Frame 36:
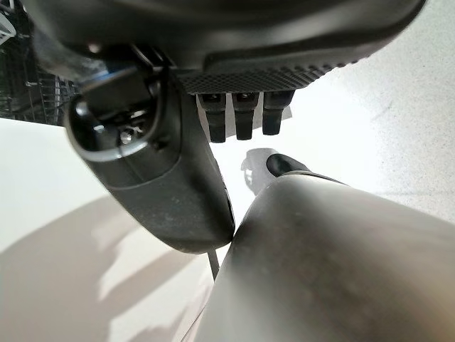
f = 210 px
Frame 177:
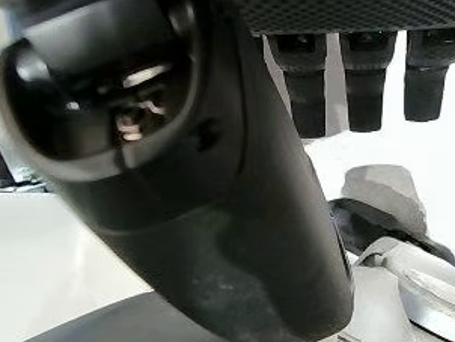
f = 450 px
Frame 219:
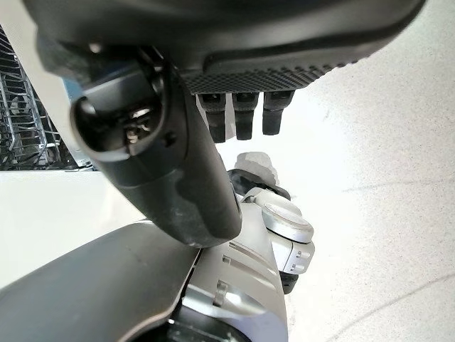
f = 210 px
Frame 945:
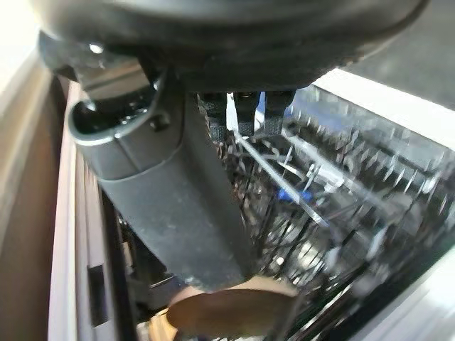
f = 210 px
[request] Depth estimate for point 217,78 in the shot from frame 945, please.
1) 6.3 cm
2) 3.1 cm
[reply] 1
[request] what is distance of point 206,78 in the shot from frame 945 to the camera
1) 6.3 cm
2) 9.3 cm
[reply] 1
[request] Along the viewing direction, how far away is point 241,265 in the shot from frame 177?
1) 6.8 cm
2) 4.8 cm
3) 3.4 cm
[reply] 1
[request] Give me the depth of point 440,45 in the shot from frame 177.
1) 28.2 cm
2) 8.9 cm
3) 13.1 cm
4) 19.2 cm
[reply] 3
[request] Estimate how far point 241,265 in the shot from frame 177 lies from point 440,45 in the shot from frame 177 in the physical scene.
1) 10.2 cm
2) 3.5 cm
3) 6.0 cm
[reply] 1
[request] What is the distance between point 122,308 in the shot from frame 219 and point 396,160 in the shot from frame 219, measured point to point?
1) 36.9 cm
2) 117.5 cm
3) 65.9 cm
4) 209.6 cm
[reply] 3
